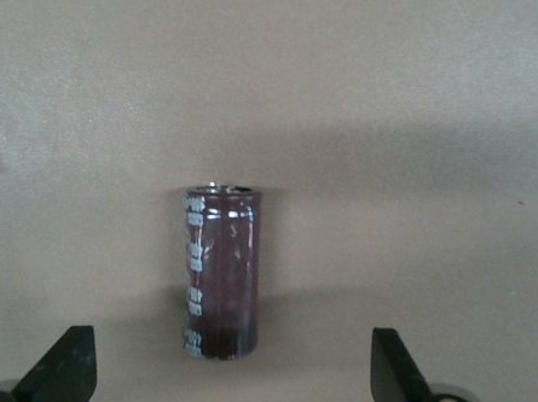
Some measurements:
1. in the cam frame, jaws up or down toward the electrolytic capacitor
up
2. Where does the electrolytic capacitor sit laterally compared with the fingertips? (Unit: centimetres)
left: 0.3 centimetres
